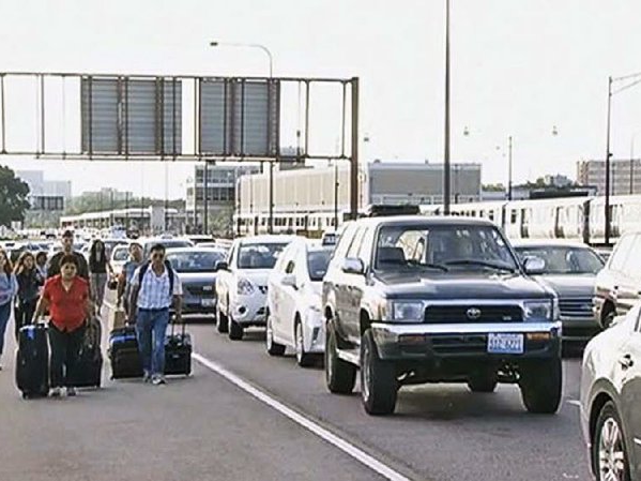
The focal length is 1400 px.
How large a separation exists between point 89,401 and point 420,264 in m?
4.01

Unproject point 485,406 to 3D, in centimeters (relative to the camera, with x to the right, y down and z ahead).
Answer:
(170, 171, 1444)

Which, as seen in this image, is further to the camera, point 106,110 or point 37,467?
point 106,110

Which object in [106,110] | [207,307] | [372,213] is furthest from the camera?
[106,110]

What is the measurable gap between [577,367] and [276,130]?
31.7m

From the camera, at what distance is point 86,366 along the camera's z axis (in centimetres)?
1622

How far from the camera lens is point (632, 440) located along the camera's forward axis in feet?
26.2

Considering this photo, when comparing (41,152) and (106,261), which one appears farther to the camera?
(41,152)

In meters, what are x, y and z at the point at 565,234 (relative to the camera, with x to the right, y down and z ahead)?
(11.87, -0.31, 68.05)

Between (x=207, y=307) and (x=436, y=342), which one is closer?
(x=436, y=342)

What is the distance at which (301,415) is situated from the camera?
541 inches

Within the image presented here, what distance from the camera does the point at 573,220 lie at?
67.3 metres

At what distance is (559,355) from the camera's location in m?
13.6

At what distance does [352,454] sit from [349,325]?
147 inches

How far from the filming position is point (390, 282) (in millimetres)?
13762

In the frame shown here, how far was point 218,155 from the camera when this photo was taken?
49.9 meters

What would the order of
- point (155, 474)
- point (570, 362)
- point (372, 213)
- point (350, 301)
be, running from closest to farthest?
point (155, 474), point (350, 301), point (570, 362), point (372, 213)

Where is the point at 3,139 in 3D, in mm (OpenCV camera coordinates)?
(-10896, -3461, 47852)

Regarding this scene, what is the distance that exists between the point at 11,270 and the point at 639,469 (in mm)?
13799

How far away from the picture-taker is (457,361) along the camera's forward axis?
1329cm

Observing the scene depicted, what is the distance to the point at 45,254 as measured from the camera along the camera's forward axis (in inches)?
1035

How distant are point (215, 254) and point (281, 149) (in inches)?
918

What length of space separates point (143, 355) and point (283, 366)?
250cm
